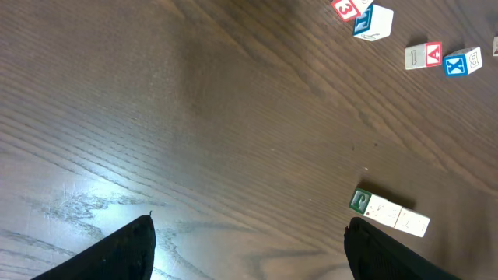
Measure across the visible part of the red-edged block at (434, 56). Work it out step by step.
True span ≈ 2.9 cm
Edges: (434, 42), (434, 65)
Apparent span = 65 - 42 = 23 px
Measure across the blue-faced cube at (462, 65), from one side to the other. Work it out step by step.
True span ≈ 3.4 cm
Edges: (460, 50), (464, 74)
Apparent span = sqrt((464 - 460)^2 + (74 - 50)^2) = 24 px
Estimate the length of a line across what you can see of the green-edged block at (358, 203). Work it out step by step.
True span ≈ 2.9 cm
Edges: (355, 211), (364, 190)
Apparent span = sqrt((364 - 355)^2 + (211 - 190)^2) = 23 px
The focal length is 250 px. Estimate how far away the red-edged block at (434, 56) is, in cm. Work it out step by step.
Distance = focal length * true span / apparent span = 250 * 2.9 / 23 = 31.5 cm
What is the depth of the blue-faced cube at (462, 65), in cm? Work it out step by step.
Distance = focal length * true span / apparent span = 250 * 3.4 / 24 = 35.4 cm
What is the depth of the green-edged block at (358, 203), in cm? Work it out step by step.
Distance = focal length * true span / apparent span = 250 * 2.9 / 23 = 31.5 cm
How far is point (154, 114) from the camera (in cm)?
25.3
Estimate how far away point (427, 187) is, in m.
0.391
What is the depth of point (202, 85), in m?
0.265
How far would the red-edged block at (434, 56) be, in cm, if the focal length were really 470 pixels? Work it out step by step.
Distance = focal length * true span / apparent span = 470 * 2.9 / 23 = 59.3 cm
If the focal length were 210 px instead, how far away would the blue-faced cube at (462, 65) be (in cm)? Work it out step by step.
Distance = focal length * true span / apparent span = 210 * 3.4 / 24 = 29.8 cm
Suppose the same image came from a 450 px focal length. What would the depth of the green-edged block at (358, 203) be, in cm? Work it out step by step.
Distance = focal length * true span / apparent span = 450 * 2.9 / 23 = 56.7 cm
